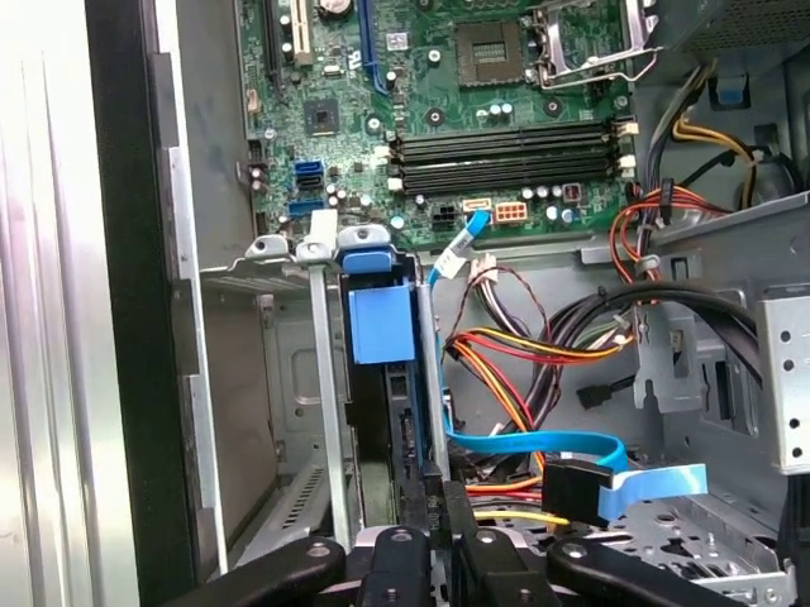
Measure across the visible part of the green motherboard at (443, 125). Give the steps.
Physical size ≈ 22.7 cm
Opposite edges: (247, 125), (603, 125)
Size in pixels = 603 - 247 = 356 px
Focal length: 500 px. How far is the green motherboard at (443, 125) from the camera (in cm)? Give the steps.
Distance = focal length × physical size / size in pixels = 500 × 22.7 / 356 = 31.9 cm
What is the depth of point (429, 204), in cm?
31.9
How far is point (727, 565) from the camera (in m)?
0.19
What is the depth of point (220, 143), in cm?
27.8
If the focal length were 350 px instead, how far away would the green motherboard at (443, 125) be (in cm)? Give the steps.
Distance = focal length × physical size / size in pixels = 350 × 22.7 / 356 = 22.3 cm
